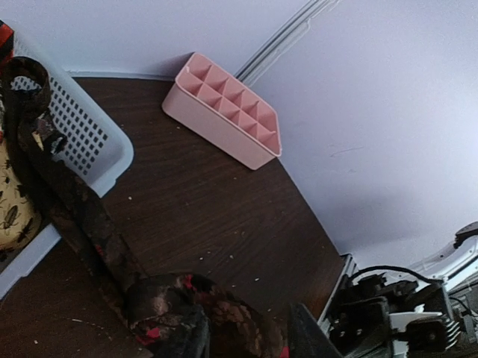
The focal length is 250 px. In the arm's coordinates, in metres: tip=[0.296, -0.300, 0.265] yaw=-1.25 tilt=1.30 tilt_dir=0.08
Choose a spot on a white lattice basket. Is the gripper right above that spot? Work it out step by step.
White lattice basket: pixel (98, 152)
Where the gripper would land: (112, 341)
Offset right in the picture: about -0.106 m
Offset up in the picture: about 0.204 m
Picture right, in the arm's axes = (cos(yaw), sin(yaw)) = (cos(-1.25), sin(-1.25)) = (0.315, -0.949)
Picture up, in the arm's axes = (-sin(yaw), cos(yaw)) = (0.949, 0.315)
Move = offset right * picture right + offset up * picture up = -0.106 * (0.315, -0.949) + 0.204 * (0.949, 0.315) = (0.160, 0.165) m
Target = tip + move = (0.296, -0.300) + (0.160, 0.165) = (0.456, -0.135) m
Distance to move = sqrt(0.160^2 + 0.165^2) = 0.230 m
Lined up (within 0.02 m)? 0.230 >= 0.02, so no
